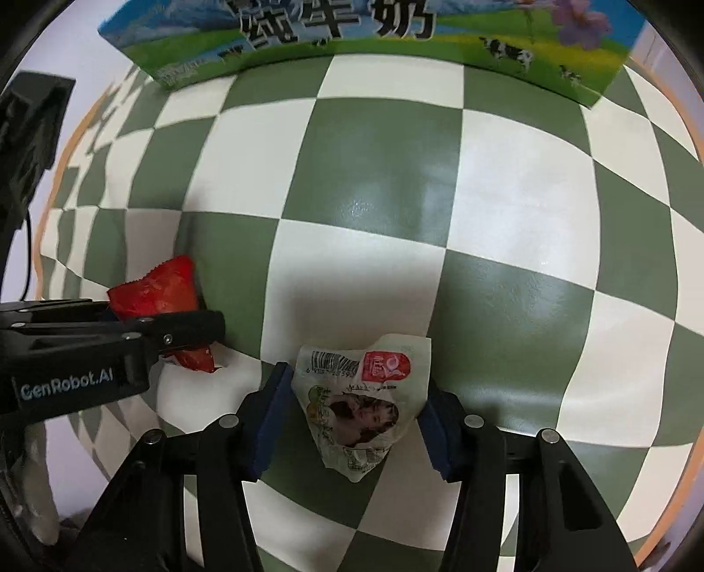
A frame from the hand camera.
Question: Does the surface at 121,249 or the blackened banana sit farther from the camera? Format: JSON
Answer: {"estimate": null}

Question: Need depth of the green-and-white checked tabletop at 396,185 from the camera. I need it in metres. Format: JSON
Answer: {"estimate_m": 0.102}

